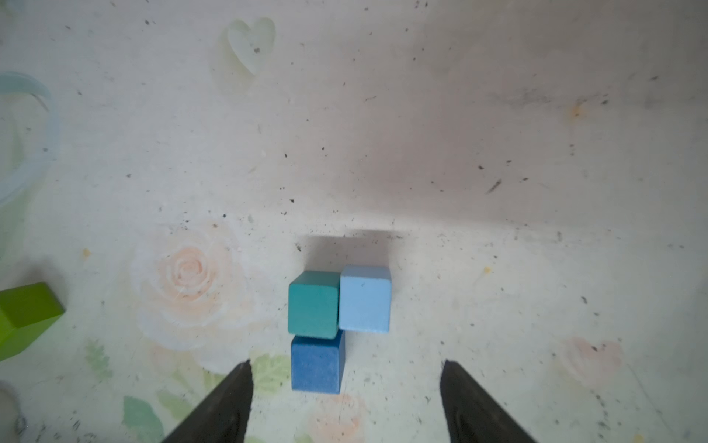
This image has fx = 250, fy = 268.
### Give the straight-line distance between the teal cube located at [313, 291] and the tool tip. Give it in centimetres. Digits only.
5.7

### How far are the tips of the gripper jaws from the dark blue cube located at [315, 354] (centimetres)? Digits only.
6.0

### From the jaws, how far left or right is the light blue cube located at [365, 282] (centimetres)?
1.2 right

